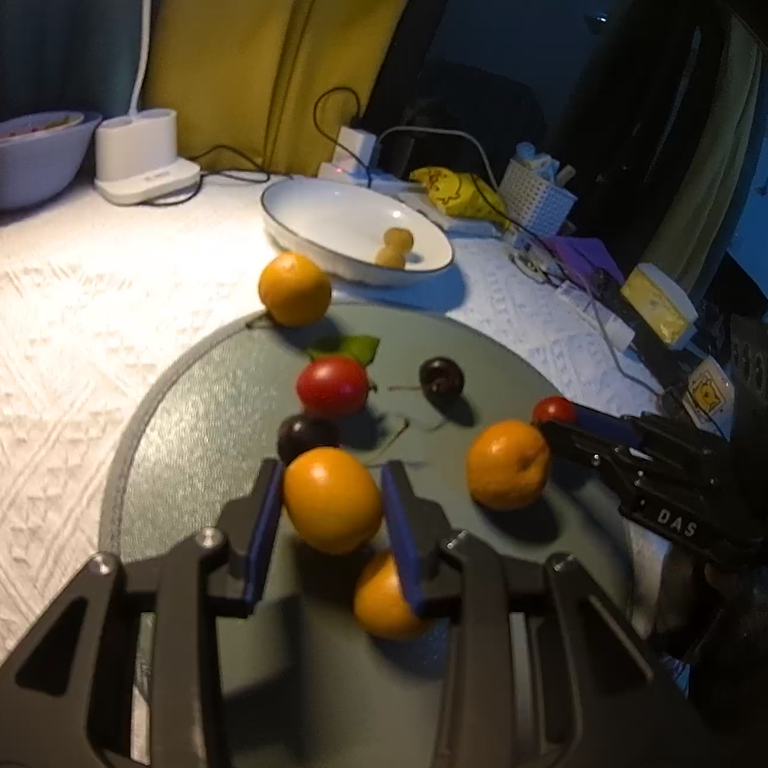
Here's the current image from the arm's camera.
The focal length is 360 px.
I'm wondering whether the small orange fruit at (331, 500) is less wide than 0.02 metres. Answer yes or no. no
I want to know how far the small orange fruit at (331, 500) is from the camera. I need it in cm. 10.6 centimetres or so.
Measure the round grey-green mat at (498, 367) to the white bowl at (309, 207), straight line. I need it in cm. My estimate is 23.1 centimetres.
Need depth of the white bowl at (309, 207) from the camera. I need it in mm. Roughly 327 millimetres from the viewpoint.
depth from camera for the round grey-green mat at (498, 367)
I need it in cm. I'd say 25.0 centimetres.
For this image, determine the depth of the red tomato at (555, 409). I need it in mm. 179 millimetres from the camera.
